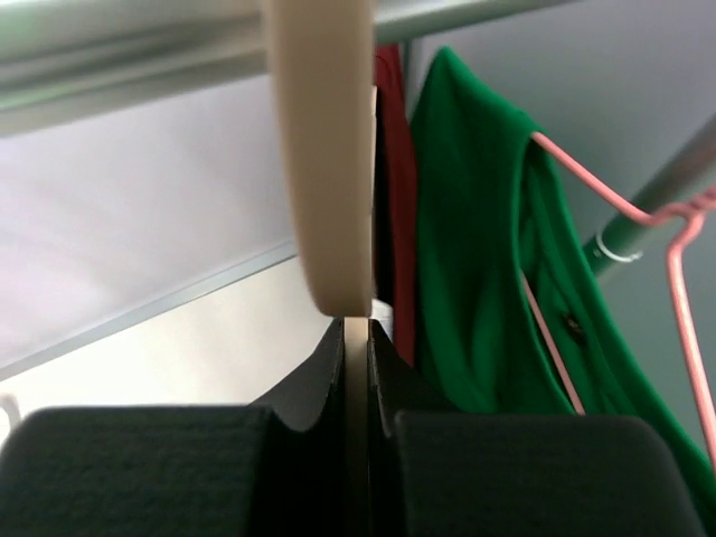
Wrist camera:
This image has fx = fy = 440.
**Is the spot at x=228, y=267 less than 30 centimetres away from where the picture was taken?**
No.

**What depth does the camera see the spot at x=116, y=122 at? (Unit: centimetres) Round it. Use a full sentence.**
Seen from the camera, the spot at x=116, y=122 lies at a depth of 36 centimetres.

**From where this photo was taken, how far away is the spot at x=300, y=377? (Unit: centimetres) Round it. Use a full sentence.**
The distance between the lens and the spot at x=300, y=377 is 9 centimetres.

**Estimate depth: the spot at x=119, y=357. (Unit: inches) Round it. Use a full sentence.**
From the lens, the spot at x=119, y=357 is about 22 inches away.

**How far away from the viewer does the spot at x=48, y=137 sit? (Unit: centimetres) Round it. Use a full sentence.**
The spot at x=48, y=137 appears at a camera distance of 34 centimetres.

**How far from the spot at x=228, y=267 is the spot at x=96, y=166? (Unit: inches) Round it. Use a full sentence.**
The estimated distance from the spot at x=228, y=267 to the spot at x=96, y=166 is 10 inches.

